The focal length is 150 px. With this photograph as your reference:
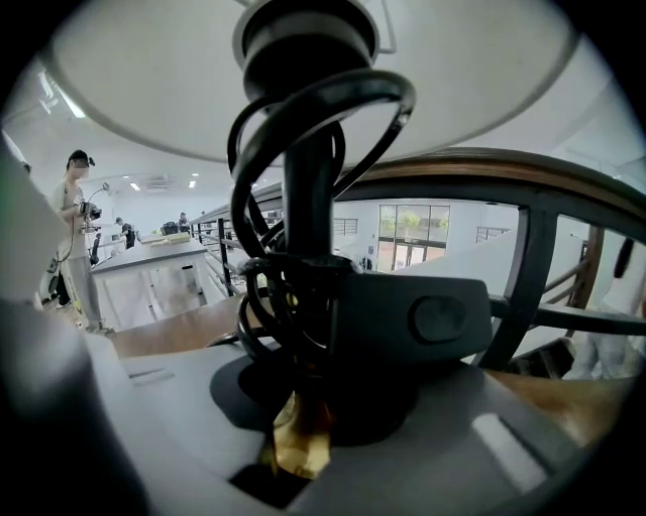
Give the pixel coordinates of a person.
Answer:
[79,232]

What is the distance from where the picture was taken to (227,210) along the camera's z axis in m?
0.810

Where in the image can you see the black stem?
[308, 202]
